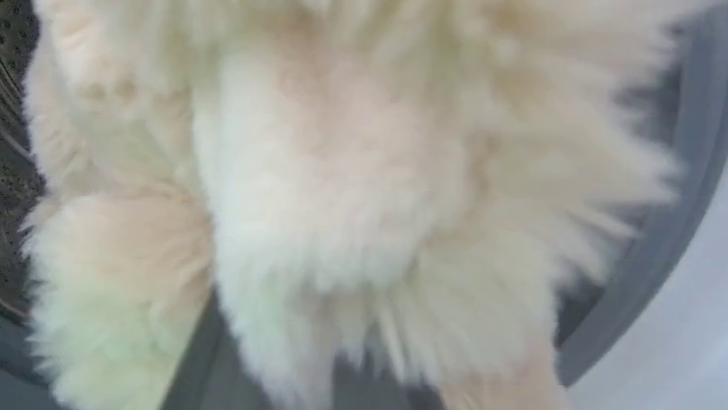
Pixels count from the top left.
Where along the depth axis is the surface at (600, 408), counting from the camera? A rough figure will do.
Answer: 0.26 m from the camera.
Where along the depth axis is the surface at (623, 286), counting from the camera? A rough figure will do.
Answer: 0.21 m from the camera.
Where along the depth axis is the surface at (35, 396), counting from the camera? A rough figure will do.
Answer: 0.22 m from the camera.
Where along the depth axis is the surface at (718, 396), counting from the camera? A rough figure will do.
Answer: 0.26 m from the camera.
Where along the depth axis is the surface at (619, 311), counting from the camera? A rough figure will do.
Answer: 0.21 m from the camera.
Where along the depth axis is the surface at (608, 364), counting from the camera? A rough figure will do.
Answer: 0.24 m from the camera.
